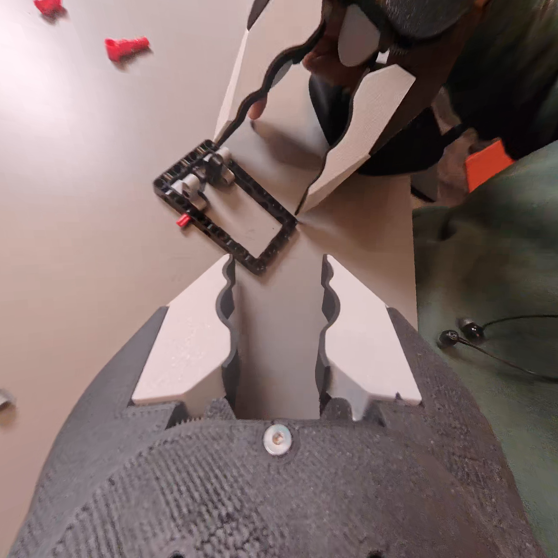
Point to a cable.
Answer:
(475, 331)

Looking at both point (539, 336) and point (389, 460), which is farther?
point (539, 336)

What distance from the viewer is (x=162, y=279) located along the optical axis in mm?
144

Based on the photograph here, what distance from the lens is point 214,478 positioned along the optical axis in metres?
0.045

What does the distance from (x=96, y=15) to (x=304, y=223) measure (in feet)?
0.658

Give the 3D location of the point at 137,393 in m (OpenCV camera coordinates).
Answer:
(-0.037, 0.030, 0.062)

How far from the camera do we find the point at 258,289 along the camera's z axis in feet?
0.555

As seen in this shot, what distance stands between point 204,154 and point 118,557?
0.188 metres

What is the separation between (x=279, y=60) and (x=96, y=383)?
0.178 m

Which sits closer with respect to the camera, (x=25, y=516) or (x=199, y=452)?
(x=199, y=452)

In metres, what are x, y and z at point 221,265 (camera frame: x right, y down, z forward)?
(-0.029, -0.007, 0.118)

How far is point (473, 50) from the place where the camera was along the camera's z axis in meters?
0.210

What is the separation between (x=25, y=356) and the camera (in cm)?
11.2

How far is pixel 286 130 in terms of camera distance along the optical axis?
211mm

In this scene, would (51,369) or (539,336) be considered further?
(539,336)

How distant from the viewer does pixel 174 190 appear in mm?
152

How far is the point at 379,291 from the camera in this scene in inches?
8.58

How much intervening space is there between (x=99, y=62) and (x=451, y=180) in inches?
90.80
